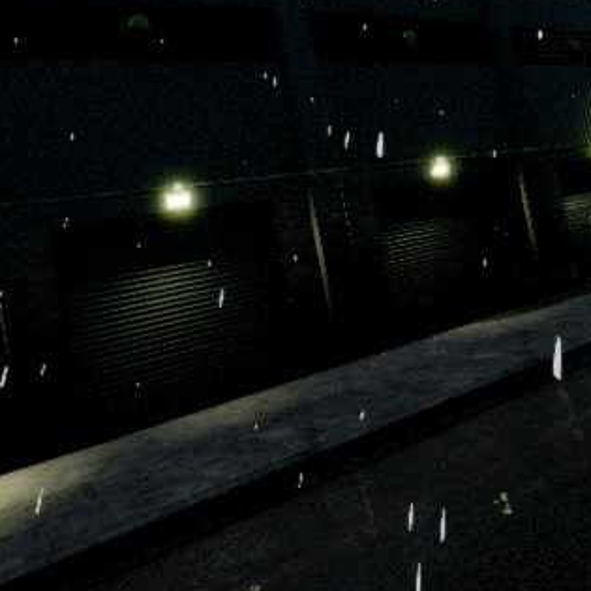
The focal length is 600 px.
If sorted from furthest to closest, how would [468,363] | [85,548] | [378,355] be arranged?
1. [378,355]
2. [468,363]
3. [85,548]

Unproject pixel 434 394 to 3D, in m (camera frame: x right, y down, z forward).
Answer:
(2.51, 1.69, 10.64)

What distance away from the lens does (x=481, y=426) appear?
365 inches

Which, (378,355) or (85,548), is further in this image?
(378,355)

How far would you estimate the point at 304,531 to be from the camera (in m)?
7.27

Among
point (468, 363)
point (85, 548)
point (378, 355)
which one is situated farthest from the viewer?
point (378, 355)

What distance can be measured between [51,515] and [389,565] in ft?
17.1

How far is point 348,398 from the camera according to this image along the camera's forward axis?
11.8 metres

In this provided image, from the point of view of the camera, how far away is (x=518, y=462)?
302 inches

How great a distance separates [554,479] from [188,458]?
5.73 metres

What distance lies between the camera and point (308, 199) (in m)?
15.2

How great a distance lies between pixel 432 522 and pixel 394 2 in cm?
1520

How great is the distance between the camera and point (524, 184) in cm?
1870

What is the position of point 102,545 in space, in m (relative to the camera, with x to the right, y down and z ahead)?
(-2.15, 2.80, 7.67)

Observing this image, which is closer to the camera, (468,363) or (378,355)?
(468,363)

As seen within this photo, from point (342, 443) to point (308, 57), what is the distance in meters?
10.4

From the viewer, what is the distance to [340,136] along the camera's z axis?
15.8m

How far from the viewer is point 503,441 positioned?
846cm

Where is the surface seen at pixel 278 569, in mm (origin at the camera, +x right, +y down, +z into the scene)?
(-106, 2724, 6580)

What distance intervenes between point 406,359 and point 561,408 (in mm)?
5246

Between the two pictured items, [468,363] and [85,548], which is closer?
[85,548]

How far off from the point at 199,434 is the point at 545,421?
6129 millimetres

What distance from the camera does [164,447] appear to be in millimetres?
11345
